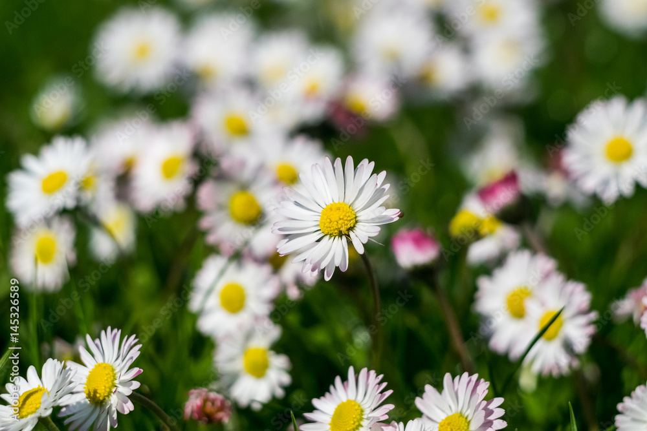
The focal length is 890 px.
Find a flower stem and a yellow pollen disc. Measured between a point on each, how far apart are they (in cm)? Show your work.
Flower stem: at (375, 313), depth ≈ 17.4 cm
Yellow pollen disc: at (100, 383), depth ≈ 15.5 cm
Difference in the image plane ≈ 5.0 cm
Depth difference = 17.4 - 15.5 = 1.9 cm
Distance = √(difference in the image plane² + depth difference²) = √(5.0² + 1.9²) = 5.3 cm
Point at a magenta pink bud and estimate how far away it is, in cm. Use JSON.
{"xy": [414, 248], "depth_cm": 18.5}
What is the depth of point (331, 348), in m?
0.199
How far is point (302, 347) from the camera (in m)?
0.203
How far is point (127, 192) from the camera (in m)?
0.236
